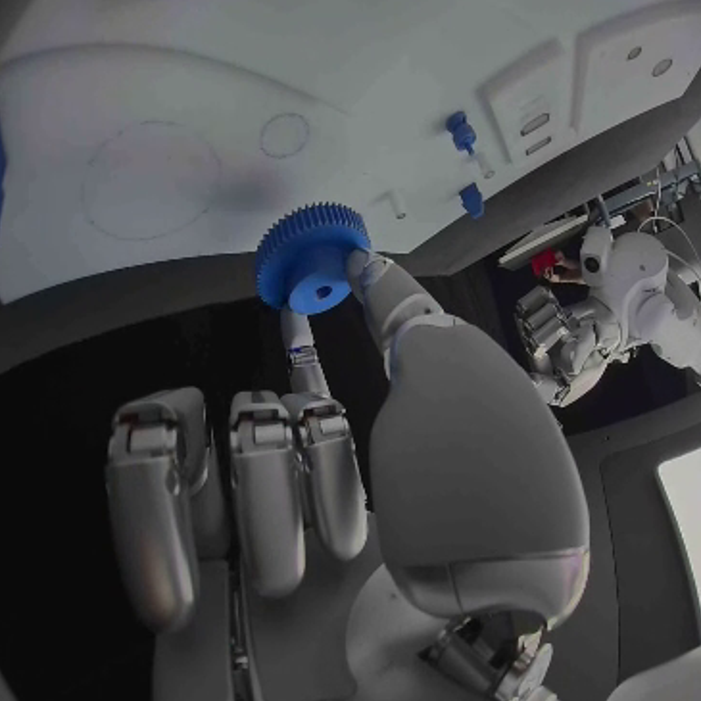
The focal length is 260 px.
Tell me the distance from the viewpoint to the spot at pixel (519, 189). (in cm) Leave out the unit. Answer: 26.3
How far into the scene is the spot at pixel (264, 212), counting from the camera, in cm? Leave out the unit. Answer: 14.4
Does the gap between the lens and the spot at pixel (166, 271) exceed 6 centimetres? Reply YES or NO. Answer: YES
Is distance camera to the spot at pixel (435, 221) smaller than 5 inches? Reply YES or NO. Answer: NO
